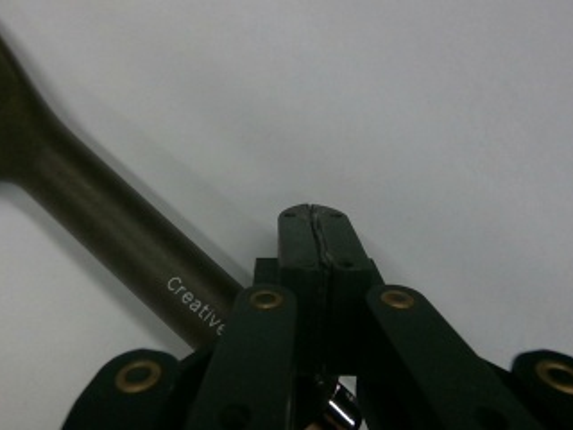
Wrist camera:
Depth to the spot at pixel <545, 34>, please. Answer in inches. About 6.9 in.
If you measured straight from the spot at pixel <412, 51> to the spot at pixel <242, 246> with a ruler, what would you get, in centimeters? Looks like 10.3 cm.
